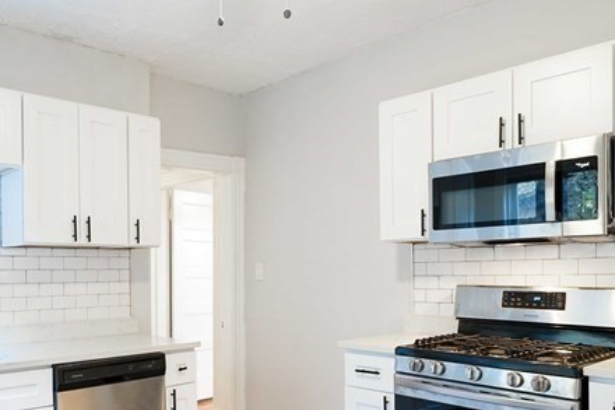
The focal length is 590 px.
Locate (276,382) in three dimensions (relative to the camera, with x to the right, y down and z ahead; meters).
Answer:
(-0.26, 1.35, 4.34)

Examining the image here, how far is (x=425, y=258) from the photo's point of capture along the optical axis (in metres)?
3.64

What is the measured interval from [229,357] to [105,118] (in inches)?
85.9

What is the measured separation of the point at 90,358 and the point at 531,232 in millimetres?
2126

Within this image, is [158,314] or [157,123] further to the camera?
[158,314]

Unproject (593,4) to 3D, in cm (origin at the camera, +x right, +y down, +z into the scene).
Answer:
(130, -91, 323)

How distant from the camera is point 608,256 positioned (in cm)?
304

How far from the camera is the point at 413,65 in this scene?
12.6 feet

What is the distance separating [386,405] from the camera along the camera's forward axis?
117 inches

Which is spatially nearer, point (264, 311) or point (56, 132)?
point (56, 132)

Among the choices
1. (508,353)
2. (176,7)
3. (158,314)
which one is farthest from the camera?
(158,314)

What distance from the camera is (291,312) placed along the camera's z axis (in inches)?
169

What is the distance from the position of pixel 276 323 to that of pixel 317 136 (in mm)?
1395

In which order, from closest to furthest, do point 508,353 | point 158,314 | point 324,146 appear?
point 508,353 < point 324,146 < point 158,314

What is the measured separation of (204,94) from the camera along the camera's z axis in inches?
179

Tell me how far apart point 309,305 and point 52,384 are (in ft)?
6.73

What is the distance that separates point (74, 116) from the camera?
316 cm

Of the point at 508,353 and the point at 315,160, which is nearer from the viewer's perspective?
the point at 508,353

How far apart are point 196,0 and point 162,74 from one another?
1192 millimetres

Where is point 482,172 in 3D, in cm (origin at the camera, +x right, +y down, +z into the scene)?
(80, -13, 305)

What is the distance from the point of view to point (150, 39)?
3.58 m

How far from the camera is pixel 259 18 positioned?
3430mm

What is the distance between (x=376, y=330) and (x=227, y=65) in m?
2.03
